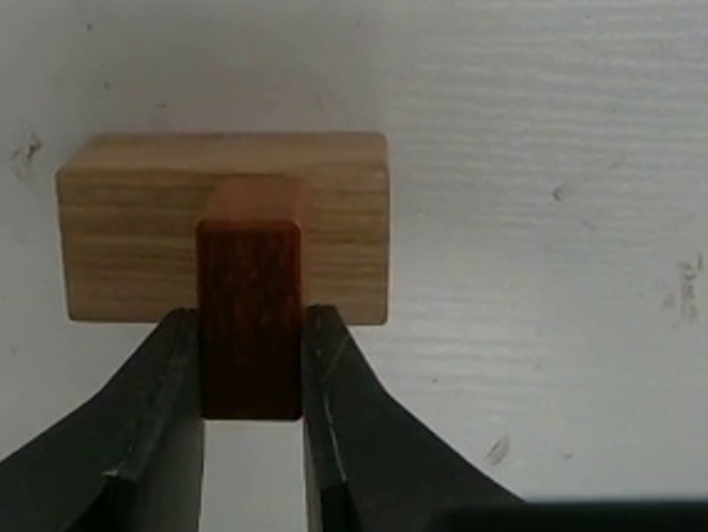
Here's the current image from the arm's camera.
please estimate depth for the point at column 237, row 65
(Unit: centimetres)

approx. 19.3 cm

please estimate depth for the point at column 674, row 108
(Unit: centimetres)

approx. 19.5 cm

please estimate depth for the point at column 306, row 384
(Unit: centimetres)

approx. 11.3 cm

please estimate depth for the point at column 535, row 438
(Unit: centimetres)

approx. 22.1 cm

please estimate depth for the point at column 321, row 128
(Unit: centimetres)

approx. 19.7 cm

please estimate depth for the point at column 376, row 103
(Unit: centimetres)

approx. 19.5 cm

